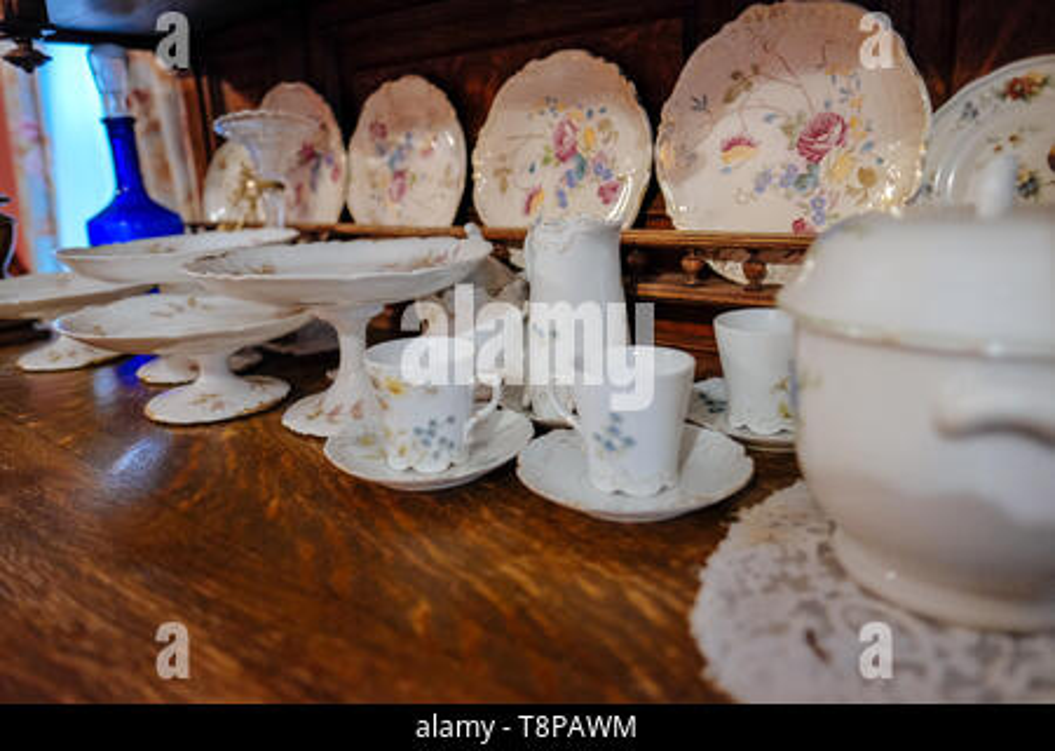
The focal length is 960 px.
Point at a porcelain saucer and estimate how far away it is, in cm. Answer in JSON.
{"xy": [685, 498], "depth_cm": 55.1}
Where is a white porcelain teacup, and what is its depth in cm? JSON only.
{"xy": [634, 418], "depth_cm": 54.7}
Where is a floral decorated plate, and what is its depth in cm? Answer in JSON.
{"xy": [162, 254], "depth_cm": 76.9}
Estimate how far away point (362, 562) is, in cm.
53.0
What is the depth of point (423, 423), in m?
0.588
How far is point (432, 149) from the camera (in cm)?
94.6
